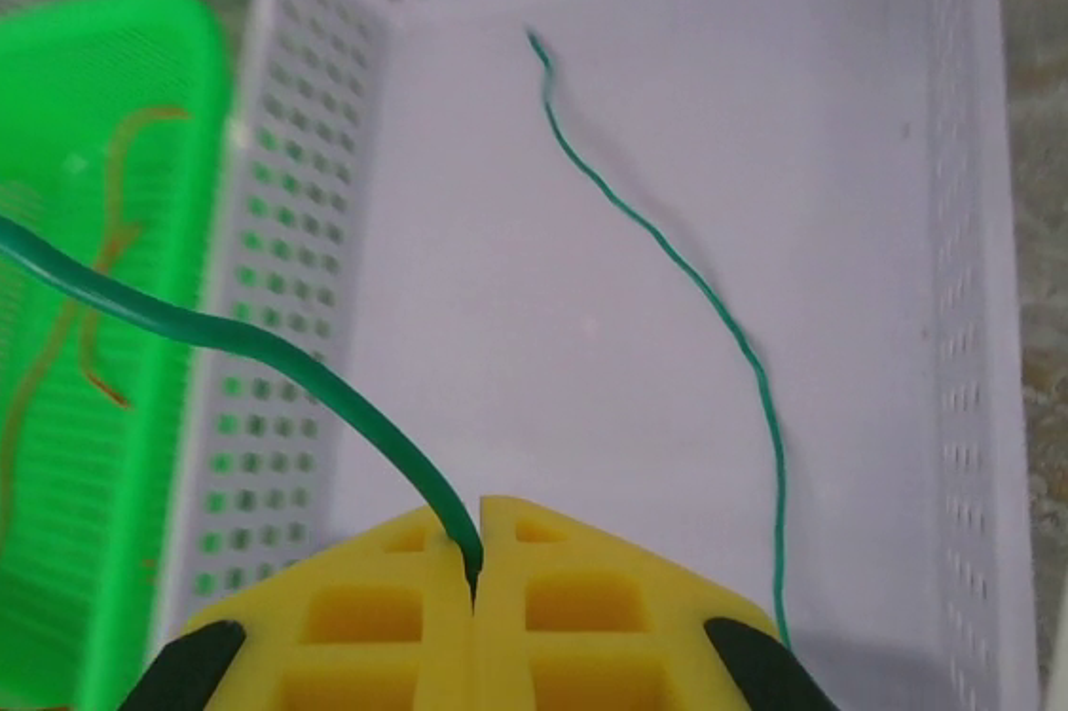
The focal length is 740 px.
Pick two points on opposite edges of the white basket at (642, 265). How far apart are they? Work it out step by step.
True size ≈ 25.4 cm
Endpoints: (214, 286), (1011, 247)
Apparent size = √((1011 − 214)² + (286 − 247)²) = 798 px
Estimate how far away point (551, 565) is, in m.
0.07
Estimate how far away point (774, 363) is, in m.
0.26
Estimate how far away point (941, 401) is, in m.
0.22
